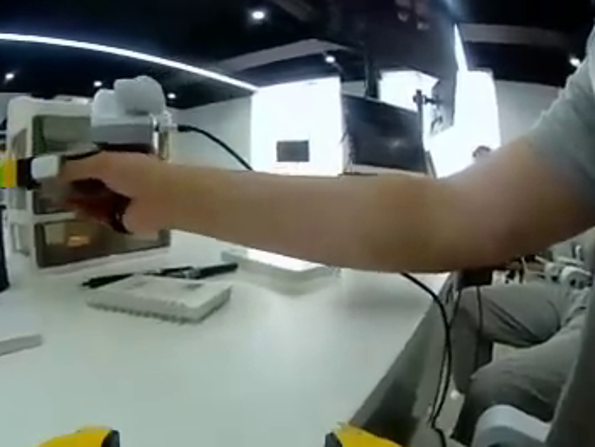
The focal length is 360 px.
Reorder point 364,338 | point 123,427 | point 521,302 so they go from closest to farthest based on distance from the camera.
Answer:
point 123,427
point 364,338
point 521,302

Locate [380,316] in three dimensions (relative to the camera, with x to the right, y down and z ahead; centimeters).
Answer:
(7.6, 8.0, 30.4)

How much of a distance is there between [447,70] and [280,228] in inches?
43.55

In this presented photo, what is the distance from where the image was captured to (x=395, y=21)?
0.94 metres

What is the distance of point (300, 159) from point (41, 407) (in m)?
5.23

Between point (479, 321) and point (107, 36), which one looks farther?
point (107, 36)

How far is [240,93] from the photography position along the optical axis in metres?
5.52

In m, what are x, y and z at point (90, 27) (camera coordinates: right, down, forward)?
(-2.184, -2.334, 3.103)

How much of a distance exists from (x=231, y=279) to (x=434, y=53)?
106.5 centimetres

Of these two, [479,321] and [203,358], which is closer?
[203,358]

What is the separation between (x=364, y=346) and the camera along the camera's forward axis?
24.0 centimetres

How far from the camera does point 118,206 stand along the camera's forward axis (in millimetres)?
315

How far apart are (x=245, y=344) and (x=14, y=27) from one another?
4298 millimetres

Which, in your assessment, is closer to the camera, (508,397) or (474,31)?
(508,397)

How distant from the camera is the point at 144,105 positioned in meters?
0.31

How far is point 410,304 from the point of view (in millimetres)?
338

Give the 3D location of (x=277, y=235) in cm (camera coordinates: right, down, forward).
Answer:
(-1.7, 1.0, 30.3)

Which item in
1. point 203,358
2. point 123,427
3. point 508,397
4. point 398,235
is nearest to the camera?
point 123,427

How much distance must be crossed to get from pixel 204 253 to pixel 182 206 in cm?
25.2

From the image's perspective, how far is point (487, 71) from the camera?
3.94 meters

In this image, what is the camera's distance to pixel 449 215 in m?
0.29

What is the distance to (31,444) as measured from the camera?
98 mm

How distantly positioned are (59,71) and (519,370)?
5.88m
